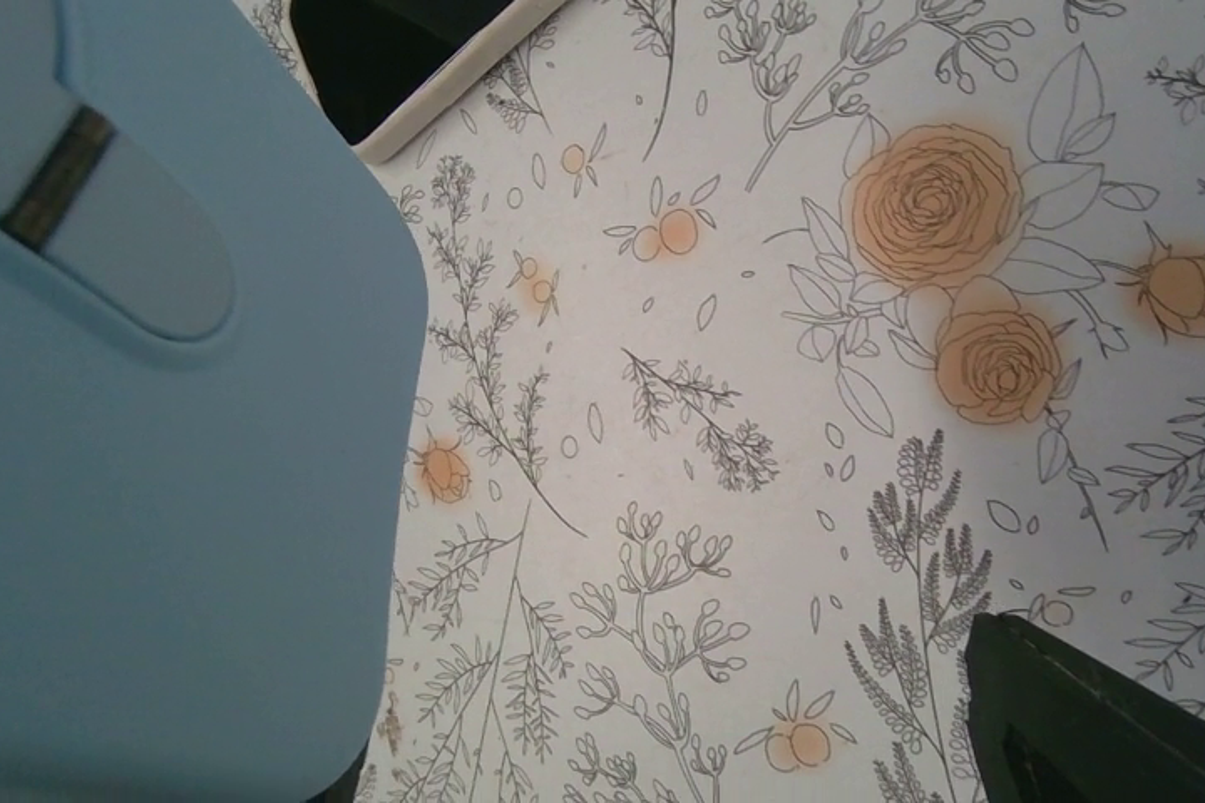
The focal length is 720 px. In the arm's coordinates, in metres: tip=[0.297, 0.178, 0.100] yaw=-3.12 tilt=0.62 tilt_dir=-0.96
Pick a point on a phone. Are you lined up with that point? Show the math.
Phone: at (395, 54)
Spot straight below the gripper: (812, 561)
Gap right in the image ≈ -0.129 m
Gap up in the image ≈ 0.156 m
Image right, in the arm's axes = (cos(yaw), sin(yaw)) = (cos(-3.12), sin(-3.12)) = (-1.000, -0.022)
Image up, in the arm's axes = (-sin(yaw), cos(yaw)) = (0.022, -1.000)
Move = gap right × image right + gap up × image up = -0.129 × (-1.000, -0.022) + 0.156 × (0.022, -1.000) = (0.132, -0.153) m
Goal = tip + move = (0.297, 0.178) + (0.132, -0.153) = (0.429, 0.025) m
Distance to move = √(0.132² + (-0.153)²) = 0.202 m
Lined up (within 0.02 m)? 0.202 ≥ 0.02, so no
